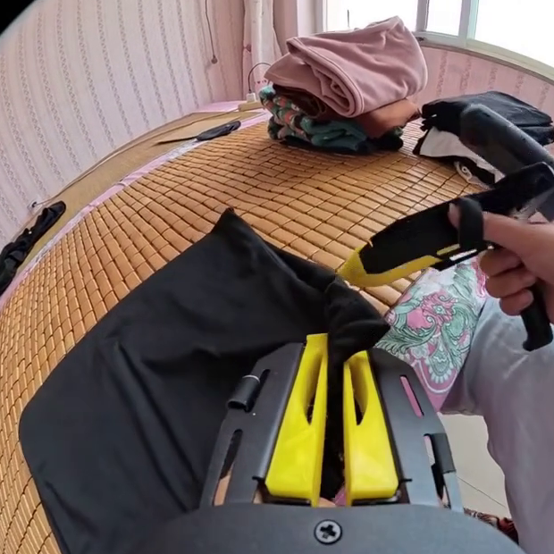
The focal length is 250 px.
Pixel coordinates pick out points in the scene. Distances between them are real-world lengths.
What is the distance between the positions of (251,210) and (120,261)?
0.271m

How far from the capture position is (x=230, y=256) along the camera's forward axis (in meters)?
0.344

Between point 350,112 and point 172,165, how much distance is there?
573 millimetres

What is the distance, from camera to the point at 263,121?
963 millimetres

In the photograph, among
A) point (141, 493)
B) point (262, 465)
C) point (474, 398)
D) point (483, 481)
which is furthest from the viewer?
point (483, 481)

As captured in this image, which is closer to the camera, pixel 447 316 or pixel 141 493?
pixel 141 493

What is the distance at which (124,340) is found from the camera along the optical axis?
11.44 inches

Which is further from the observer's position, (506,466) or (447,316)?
(447,316)

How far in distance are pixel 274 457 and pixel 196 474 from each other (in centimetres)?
18.2

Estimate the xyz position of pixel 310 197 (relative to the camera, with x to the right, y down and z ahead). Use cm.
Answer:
(5.4, -14.4, 44.5)

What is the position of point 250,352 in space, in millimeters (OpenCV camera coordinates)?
(-28, 73, 244)

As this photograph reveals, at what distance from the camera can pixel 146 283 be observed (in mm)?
344

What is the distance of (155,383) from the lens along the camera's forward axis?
0.801ft

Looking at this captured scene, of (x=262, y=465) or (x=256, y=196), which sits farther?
(x=256, y=196)

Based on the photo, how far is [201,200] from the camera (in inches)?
20.82

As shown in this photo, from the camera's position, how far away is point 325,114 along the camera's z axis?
506mm

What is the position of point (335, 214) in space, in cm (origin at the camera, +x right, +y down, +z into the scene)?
(8.9, -10.1, 39.6)

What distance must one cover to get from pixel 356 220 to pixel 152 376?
347 millimetres

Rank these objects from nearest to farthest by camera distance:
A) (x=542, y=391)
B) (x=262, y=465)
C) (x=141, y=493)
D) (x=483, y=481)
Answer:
(x=262, y=465)
(x=542, y=391)
(x=141, y=493)
(x=483, y=481)

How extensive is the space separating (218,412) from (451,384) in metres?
0.252

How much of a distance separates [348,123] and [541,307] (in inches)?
21.98

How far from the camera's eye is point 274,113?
0.643m

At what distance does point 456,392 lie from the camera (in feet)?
0.856
